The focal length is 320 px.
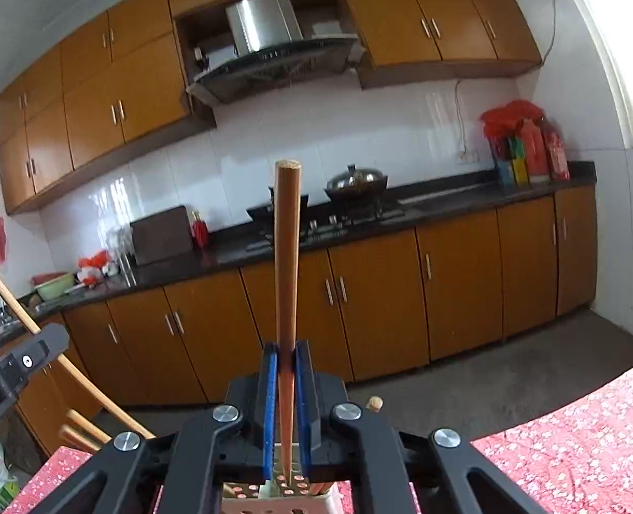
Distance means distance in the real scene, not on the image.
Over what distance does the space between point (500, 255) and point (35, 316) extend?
2397mm

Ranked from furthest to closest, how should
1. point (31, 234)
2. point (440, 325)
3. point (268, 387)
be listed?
point (31, 234) → point (440, 325) → point (268, 387)

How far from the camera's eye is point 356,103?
1.72 metres

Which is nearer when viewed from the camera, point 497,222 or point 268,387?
point 268,387

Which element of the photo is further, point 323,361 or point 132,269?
point 132,269

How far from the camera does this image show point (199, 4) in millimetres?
1233

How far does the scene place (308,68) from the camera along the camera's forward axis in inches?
58.49

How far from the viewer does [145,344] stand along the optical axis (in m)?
1.41

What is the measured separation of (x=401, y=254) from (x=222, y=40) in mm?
1665

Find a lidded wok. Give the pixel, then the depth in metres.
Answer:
[356,183], 1.450 metres

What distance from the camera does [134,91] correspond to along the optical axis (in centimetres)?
133.6

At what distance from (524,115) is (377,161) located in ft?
3.24

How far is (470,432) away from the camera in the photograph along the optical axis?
3.258 ft

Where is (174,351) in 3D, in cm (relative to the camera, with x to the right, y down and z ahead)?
(-69.5, 46.6, 141.9)

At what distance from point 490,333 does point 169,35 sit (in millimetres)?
2270

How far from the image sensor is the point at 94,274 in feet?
5.76

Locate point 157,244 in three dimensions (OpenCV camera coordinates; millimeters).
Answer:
(-984, -83, 1816)

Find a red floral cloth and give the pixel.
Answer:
[597,452]

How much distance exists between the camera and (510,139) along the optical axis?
5.198ft
